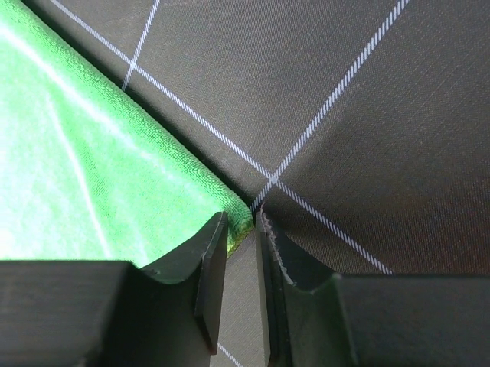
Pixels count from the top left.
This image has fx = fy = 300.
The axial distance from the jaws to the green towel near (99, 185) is 0.038 meters.
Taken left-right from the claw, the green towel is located 0.090 meters to the left.
